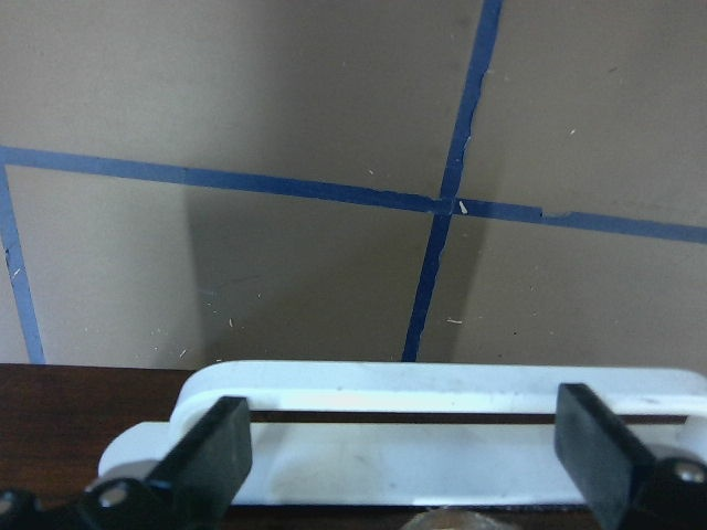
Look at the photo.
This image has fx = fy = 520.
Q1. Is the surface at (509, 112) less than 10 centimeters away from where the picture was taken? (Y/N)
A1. N

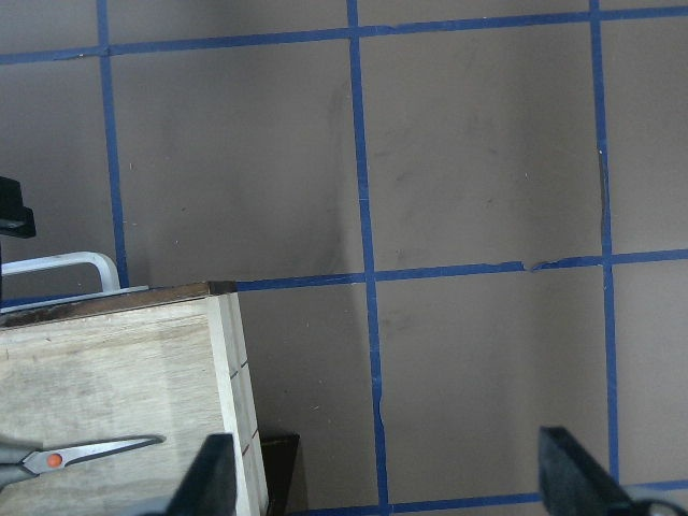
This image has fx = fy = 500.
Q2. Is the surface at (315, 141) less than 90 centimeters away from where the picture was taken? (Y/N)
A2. Y

